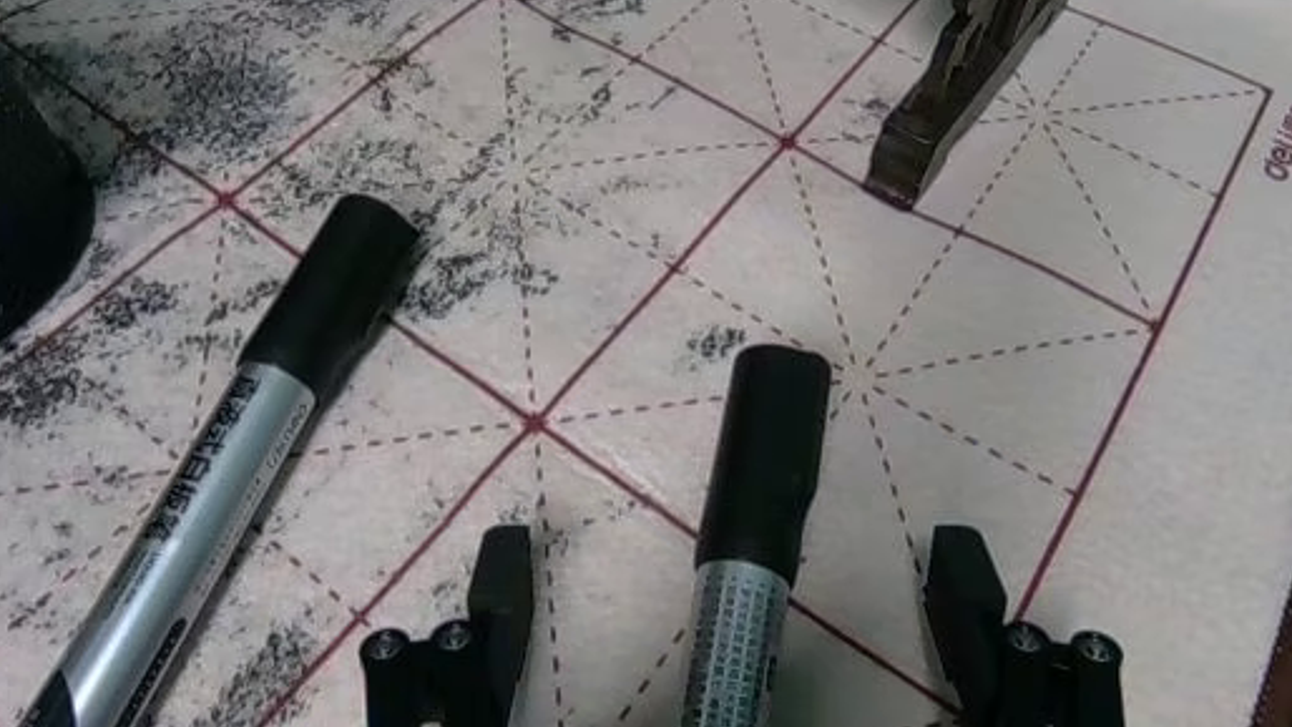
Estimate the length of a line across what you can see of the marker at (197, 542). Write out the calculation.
True size ~ 1.6 cm
Endpoints: (149, 513), (227, 560)
Size in pixels = sqrt((227 - 149)**2 + (560 - 513)**2) = 91 px
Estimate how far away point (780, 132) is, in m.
0.258
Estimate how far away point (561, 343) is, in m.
0.218
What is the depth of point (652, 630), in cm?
18.1
